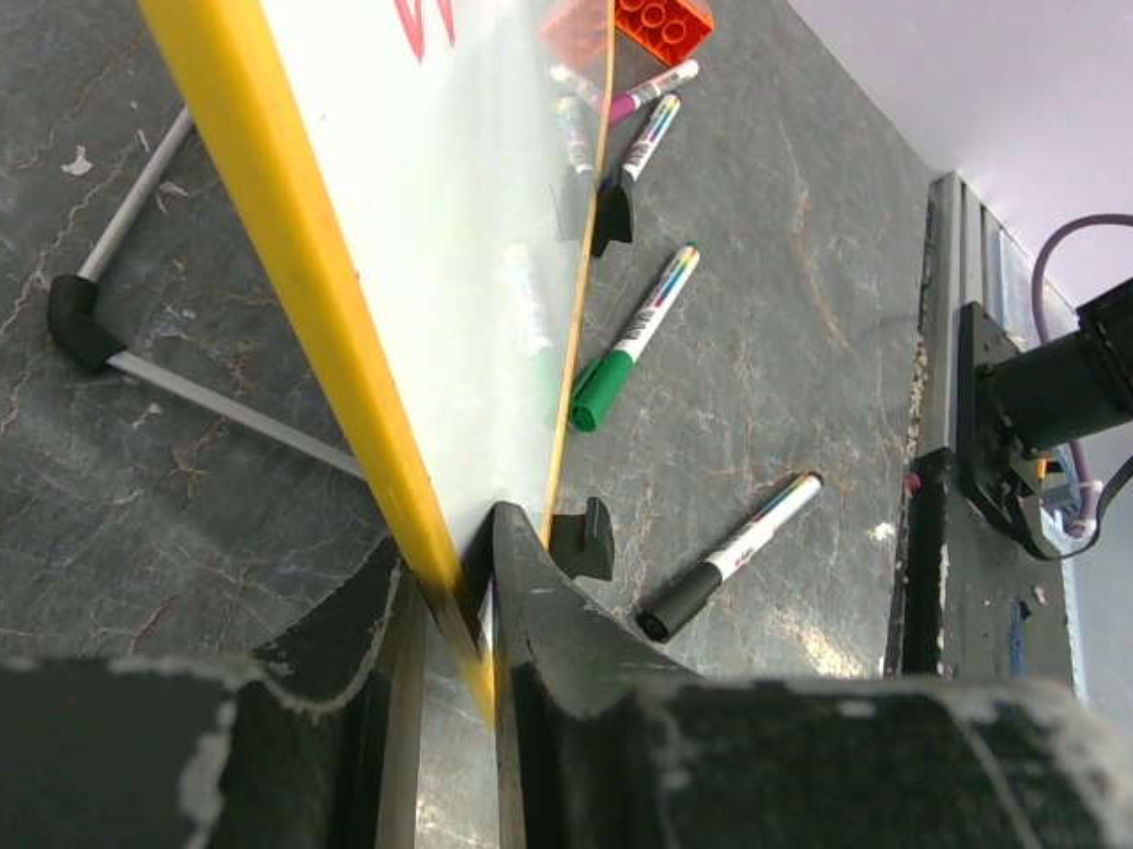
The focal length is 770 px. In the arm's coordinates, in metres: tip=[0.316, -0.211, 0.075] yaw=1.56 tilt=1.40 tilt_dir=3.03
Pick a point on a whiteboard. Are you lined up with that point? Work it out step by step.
Whiteboard: pixel (427, 89)
Where the gripper would land, going straight down: (458, 522)
Offset right in the picture ≈ -0.043 m
Offset up in the picture ≈ 0.020 m
Picture right, in the arm's axes = (cos(yaw), sin(yaw)) = (cos(1.56), sin(1.56)) = (0.011, 1.000)
Picture up, in the arm's axes = (-sin(yaw), cos(yaw)) = (-1.000, 0.011)
Move = offset right × picture right + offset up × picture up = -0.043 × (0.011, 1.000) + 0.020 × (-1.000, 0.011) = (-0.020, -0.043) m
New position = tip + move = (0.316, -0.211) + (-0.020, -0.043) = (0.296, -0.254) m
Length of the move = √((-0.020)² + (-0.043)²) = 0.047 m
Lined up (within 0.02 m)? 0.047 ≥ 0.02, so no
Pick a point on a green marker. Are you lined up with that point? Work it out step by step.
Green marker: pixel (604, 375)
Where the gripper would land, going straight down: (458, 522)
Offset right in the picture ≈ 0.098 m
Offset up in the picture ≈ 0.099 m
Picture right, in the arm's axes = (cos(yaw), sin(yaw)) = (cos(1.56), sin(1.56)) = (0.011, 1.000)
Picture up, in the arm's axes = (-sin(yaw), cos(yaw)) = (-1.000, 0.011)
Move = offset right × picture right + offset up × picture up = 0.098 × (0.011, 1.000) + 0.099 × (-1.000, 0.011) = (-0.098, 0.099) m
New position = tip + move = (0.316, -0.211) + (-0.098, 0.099) = (0.218, -0.112) m
Length of the move = √((-0.098)² + 0.099²) = 0.139 m
Lined up (within 0.02 m)? 0.139 ≥ 0.02, so no
